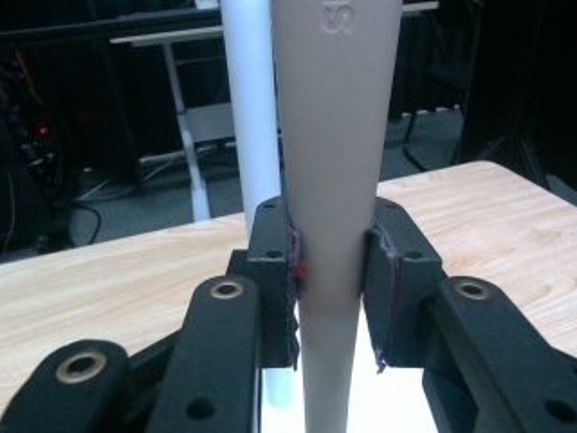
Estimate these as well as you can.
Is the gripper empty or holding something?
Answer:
Holding something.
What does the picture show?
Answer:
A black robotic gripper holds a beige tapered rod over a light wooden table, with a pale bluish-white tube behind it and a dark room in the background.
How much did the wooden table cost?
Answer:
Can't tell from the photo.
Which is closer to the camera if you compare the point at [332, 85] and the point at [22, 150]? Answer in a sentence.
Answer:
That's the point at [332, 85].
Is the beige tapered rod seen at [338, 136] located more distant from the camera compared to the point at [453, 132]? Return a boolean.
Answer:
false
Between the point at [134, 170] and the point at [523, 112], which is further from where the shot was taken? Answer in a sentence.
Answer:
That's the point at [134, 170].
